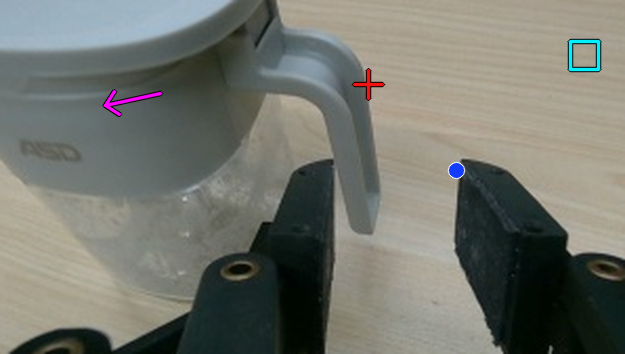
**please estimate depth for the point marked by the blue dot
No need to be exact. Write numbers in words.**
Two hundred eight millimetres

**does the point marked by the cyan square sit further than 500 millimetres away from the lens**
No

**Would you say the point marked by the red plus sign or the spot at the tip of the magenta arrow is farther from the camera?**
The point marked by the red plus sign

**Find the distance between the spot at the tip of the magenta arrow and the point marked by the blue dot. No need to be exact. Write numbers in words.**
One hundred fifty-three millimetres

